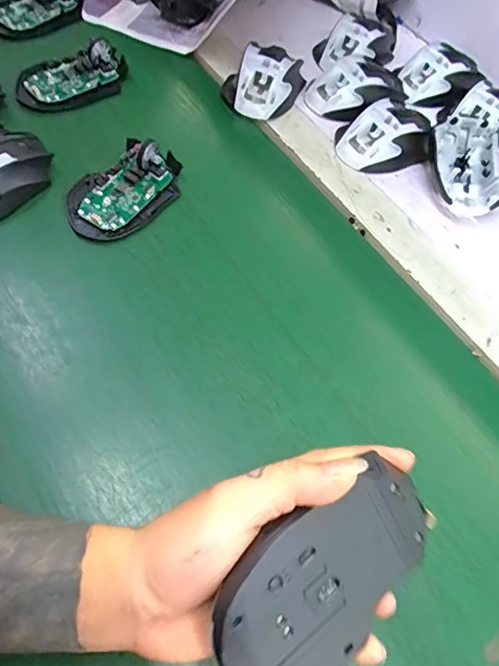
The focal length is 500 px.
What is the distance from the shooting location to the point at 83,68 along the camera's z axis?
1.668ft

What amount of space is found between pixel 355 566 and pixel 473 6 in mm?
644

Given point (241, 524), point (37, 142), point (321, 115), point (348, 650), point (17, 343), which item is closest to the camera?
point (241, 524)

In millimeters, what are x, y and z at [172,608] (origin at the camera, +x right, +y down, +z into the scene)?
(-33, 119, 211)

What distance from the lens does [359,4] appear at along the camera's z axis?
0.642 m

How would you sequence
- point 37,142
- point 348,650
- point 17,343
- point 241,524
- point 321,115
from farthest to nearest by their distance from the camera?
1. point 321,115
2. point 37,142
3. point 17,343
4. point 348,650
5. point 241,524

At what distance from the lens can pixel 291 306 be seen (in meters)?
0.412

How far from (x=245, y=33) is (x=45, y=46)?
22.7 centimetres

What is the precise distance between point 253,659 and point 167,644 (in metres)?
0.042

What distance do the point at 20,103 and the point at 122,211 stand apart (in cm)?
18.0

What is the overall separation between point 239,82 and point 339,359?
309mm

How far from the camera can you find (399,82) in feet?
1.890

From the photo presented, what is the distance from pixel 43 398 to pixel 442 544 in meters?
0.289

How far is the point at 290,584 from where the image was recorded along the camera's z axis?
21.1 centimetres

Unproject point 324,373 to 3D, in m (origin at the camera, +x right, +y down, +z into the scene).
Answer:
(0.058, 0.032, 0.390)

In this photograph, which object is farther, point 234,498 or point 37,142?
point 37,142

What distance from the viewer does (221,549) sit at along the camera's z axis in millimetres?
204

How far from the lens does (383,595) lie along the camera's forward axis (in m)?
0.234

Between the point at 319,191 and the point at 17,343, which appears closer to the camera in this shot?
the point at 17,343

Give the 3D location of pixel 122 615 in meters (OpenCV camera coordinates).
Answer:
(-0.056, 0.124, 0.214)

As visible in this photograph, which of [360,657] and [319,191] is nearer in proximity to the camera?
[360,657]

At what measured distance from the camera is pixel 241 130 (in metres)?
0.510

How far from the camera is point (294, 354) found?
0.392m
